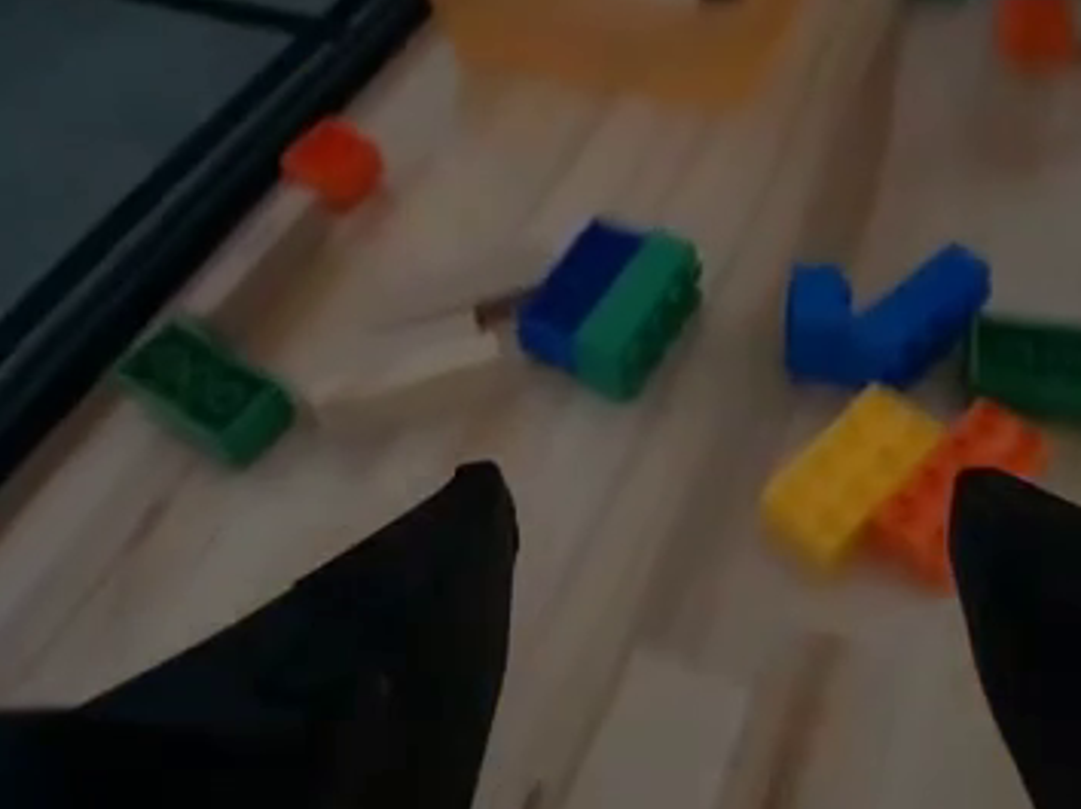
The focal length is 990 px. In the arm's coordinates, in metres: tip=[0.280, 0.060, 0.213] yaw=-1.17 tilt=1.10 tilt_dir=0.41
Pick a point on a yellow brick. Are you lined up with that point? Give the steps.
Yellow brick: at (838, 480)
Where the gripper would land if lowered straight down: below the picture
Gap right in the picture ≈ 0.045 m
Gap up in the picture ≈ 0.139 m
Picture right, in the arm's axes = (cos(yaw), sin(yaw)) = (cos(-1.17), sin(-1.17)) = (0.390, -0.921)
Picture up, in the arm's axes = (-sin(yaw), cos(yaw)) = (0.921, 0.390)
Move = gap right * picture right + gap up * picture up = 0.045 * (0.390, -0.921) + 0.139 * (0.921, 0.390) = (0.146, 0.013) m
Goal = tip + move = (0.280, 0.060) + (0.146, 0.013) = (0.426, 0.073) m
Distance to move = sqrt(0.146^2 + 0.013^2) = 0.147 m
Lined up (within 0.02 m)? 0.147 >= 0.02, so no
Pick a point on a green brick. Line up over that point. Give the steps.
Green brick: at (206, 392)
Where the gripper would land if lowered straight down: below the picture
Gap right in the picture ≈ -0.187 m
Gap up in the picture ≈ 0.184 m
Picture right, in the arm's axes = (cos(yaw), sin(yaw)) = (cos(-1.17), sin(-1.17)) = (0.390, -0.921)
Picture up, in the arm's axes = (-sin(yaw), cos(yaw)) = (0.921, 0.390)
Move = gap right * picture right + gap up * picture up = -0.187 * (0.390, -0.921) + 0.184 * (0.921, 0.390) = (0.097, 0.244) m
Goal = tip + move = (0.280, 0.060) + (0.097, 0.244) = (0.377, 0.304) m
Distance to move = sqrt(0.097^2 + 0.244^2) = 0.263 m
Lined up to begin with (within 0.02 m)? 0.263 >= 0.02, so no
